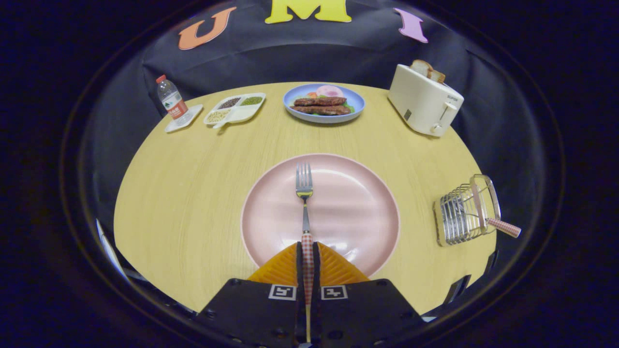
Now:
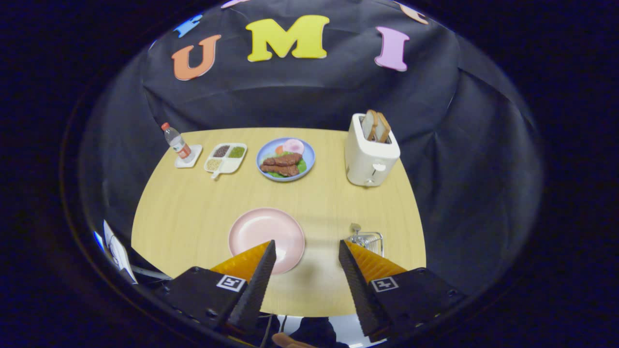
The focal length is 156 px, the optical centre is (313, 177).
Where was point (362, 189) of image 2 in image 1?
[427, 139]
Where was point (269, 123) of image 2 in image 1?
[287, 81]
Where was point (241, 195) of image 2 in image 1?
[262, 145]
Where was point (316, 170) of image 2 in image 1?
[367, 115]
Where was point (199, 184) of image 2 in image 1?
[194, 142]
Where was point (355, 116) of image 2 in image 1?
[400, 65]
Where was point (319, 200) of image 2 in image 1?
[386, 148]
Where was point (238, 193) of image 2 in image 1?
[256, 143]
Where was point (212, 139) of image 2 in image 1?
[216, 98]
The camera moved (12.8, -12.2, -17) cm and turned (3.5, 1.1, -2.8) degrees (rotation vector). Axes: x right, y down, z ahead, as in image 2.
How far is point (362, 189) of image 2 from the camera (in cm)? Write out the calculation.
Same point in image 1: (427, 139)
Lens distortion: too large to triangulate
Estimated depth ≈ 49.8 cm
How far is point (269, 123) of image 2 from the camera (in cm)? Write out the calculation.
Same point in image 1: (287, 81)
Lens distortion: too large to triangulate
Estimated depth ≈ 72.7 cm
